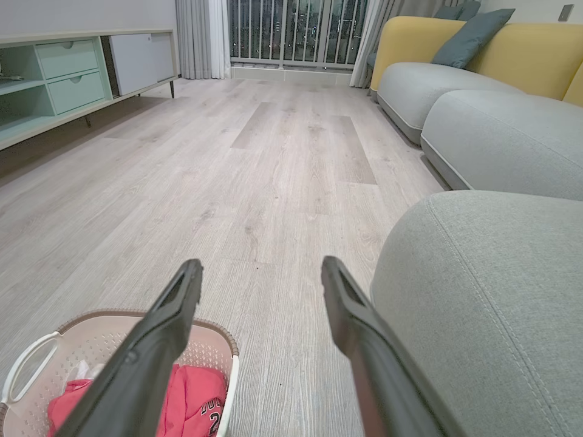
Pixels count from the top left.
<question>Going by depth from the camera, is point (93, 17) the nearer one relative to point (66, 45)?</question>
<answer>nope</answer>
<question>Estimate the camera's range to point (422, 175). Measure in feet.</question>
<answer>4.9</answer>
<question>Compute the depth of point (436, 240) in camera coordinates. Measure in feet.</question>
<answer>1.5</answer>
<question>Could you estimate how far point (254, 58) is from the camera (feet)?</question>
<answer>12.6</answer>
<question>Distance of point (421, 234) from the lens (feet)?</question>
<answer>1.6</answer>
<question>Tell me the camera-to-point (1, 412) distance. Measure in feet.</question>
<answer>1.1</answer>
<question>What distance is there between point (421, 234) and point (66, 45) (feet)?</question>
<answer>5.7</answer>
